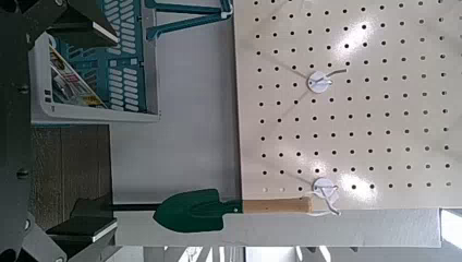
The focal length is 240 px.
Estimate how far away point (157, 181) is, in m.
0.450
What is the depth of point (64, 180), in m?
0.353
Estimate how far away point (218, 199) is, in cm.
31.9
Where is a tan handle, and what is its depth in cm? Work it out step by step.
Position in the image: (291, 204)
Edges: (243, 205), (312, 204)
Size in pixels = √((312 - 243)² + (205 - 204)²) = 69 px
True size ≈ 8.7 cm
Distance = focal length · true size / size in pixels = 240 · 8.7 / 69 = 30.3 cm
